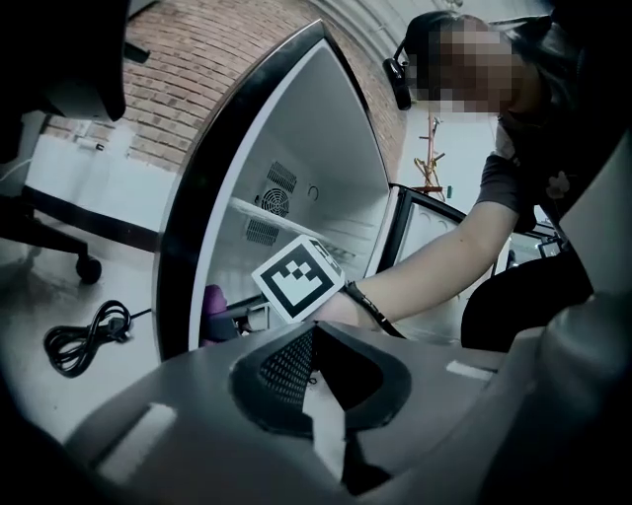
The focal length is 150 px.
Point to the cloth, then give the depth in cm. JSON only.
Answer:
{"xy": [213, 302], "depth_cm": 18.5}

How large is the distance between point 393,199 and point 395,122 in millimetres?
1738

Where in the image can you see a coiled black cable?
[85,338]

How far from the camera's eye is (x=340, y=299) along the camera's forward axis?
0.17 m

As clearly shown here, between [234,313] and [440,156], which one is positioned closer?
[234,313]

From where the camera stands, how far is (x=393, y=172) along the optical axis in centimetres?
138.4

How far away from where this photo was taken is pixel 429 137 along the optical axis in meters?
0.65

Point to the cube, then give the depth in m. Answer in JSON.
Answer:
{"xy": [300, 280], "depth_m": 0.137}

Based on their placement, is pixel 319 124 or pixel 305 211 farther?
pixel 305 211

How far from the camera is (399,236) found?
341 millimetres

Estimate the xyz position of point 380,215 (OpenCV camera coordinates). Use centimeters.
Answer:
(17.2, -9.3, 37.1)

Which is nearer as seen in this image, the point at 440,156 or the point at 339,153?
the point at 339,153

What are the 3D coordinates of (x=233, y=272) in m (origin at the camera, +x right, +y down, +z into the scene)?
(-0.186, 0.051, 0.314)

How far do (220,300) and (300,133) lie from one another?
332 millimetres

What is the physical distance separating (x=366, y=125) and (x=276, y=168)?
0.22 metres

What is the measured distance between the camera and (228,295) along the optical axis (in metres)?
0.31

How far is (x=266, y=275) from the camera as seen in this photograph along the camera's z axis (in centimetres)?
13.6

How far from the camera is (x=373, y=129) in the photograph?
199 mm

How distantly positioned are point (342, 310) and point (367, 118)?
11.03 inches

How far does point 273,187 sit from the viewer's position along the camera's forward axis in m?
0.33
